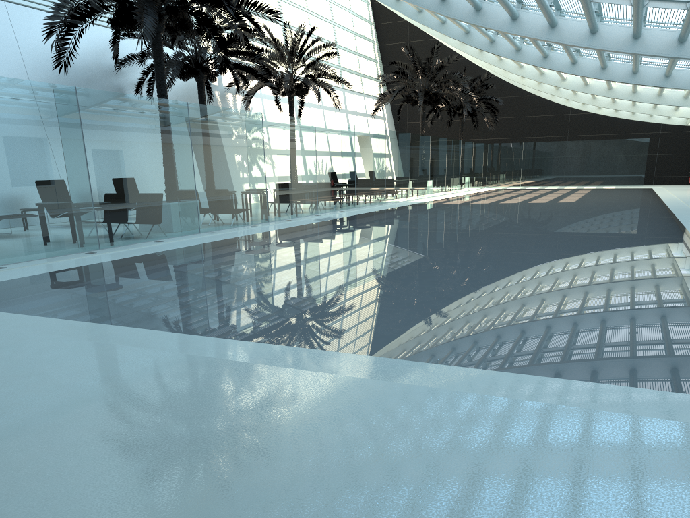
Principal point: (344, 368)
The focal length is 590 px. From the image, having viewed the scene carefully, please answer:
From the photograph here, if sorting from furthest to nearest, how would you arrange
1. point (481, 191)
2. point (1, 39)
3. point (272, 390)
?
1. point (481, 191)
2. point (1, 39)
3. point (272, 390)

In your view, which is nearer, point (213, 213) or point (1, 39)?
point (213, 213)

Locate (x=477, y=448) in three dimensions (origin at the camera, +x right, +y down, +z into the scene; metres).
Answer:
(0.64, 0.38, 2.84)

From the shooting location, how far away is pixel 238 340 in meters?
4.86

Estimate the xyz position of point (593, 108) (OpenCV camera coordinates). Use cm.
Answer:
(1487, -1552, 3517)

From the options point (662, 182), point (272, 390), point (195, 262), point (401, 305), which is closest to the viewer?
point (272, 390)

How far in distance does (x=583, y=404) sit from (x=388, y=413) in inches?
45.1

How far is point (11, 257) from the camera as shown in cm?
899

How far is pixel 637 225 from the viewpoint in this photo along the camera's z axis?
13295 millimetres

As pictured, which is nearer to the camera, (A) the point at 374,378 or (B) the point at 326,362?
(A) the point at 374,378

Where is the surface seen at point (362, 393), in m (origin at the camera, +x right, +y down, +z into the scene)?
(0.10, 0.15, 3.55)

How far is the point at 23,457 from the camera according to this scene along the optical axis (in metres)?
2.83

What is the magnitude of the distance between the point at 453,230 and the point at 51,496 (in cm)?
1174

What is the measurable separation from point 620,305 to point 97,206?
8.69 meters

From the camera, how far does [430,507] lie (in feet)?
7.71

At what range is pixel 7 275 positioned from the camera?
26.9ft

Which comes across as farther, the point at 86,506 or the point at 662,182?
the point at 662,182

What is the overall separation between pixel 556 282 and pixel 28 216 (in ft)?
25.8

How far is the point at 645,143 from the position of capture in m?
33.9

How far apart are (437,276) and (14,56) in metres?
14.8

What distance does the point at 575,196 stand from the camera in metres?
25.8

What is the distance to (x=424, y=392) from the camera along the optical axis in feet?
11.6

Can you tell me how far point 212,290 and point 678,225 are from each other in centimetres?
1115
